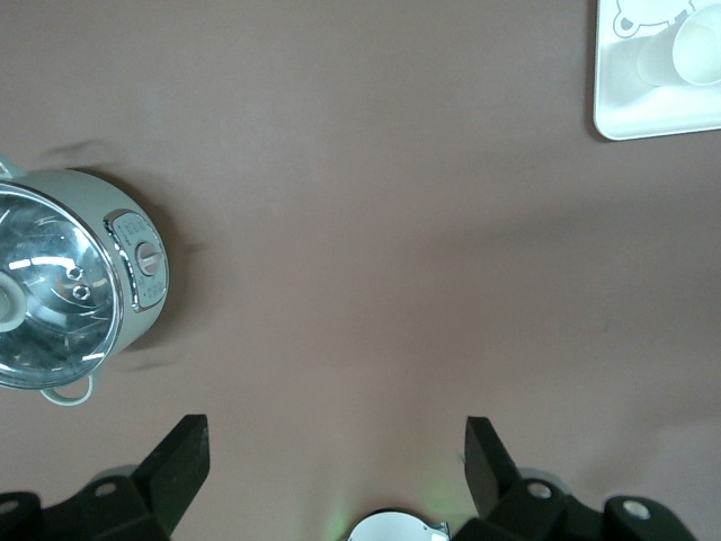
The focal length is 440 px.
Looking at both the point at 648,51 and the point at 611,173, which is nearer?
the point at 648,51

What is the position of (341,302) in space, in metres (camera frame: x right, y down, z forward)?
(-0.031, 0.038, 0.615)

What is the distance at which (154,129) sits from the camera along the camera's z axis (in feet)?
1.81

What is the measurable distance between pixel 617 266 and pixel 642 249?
0.04 meters

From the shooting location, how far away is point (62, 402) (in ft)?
1.80

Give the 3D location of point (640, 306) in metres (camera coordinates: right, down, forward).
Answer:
(0.391, 0.043, 0.613)

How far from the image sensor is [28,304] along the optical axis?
1.711 ft

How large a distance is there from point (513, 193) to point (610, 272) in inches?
7.07

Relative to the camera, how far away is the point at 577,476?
2.278 ft

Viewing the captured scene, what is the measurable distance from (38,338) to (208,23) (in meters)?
0.44

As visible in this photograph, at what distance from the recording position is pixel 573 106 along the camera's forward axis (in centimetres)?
54.0

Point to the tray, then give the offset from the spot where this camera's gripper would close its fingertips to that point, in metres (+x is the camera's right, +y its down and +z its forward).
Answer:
[631, 114], offset (0.343, -0.263, 0.374)

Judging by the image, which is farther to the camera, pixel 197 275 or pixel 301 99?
pixel 197 275

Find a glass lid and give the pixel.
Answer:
(68, 296)

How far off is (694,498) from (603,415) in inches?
9.05

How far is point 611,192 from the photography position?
22.39 inches

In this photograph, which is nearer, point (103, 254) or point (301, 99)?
point (103, 254)

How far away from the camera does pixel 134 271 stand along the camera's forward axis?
49.6 cm

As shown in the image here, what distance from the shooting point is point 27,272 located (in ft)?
1.70
